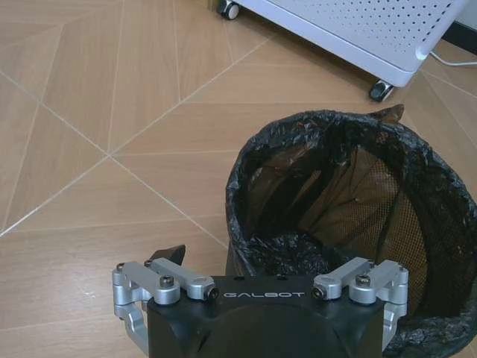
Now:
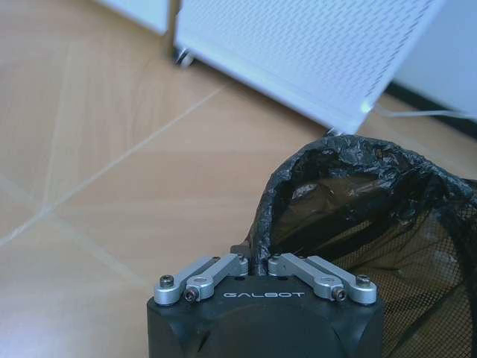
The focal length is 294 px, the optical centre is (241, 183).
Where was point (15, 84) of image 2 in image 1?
[78, 41]
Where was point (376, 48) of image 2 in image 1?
out of view
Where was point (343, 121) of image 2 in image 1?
[393, 73]
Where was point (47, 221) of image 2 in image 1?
[111, 162]
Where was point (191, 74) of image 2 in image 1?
[237, 26]
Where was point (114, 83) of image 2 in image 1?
[164, 38]
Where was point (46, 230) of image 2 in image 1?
[111, 170]
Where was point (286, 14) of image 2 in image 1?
out of view
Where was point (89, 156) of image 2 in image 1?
[144, 108]
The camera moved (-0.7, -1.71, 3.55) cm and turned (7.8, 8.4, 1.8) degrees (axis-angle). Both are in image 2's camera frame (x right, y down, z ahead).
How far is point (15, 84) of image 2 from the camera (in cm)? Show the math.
Same point in image 1: (78, 41)
Lens distortion: small
Without the rotation = (78, 41) rotated by (-7.8, -8.4, -1.8) degrees = (24, 82)
Shift in x = 24 − 15 = 9 px, too small to triangulate
Depth ≈ 61.0 cm
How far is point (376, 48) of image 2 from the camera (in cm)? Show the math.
Same point in image 1: out of view, so can't triangulate
Depth ≈ 60.0 cm
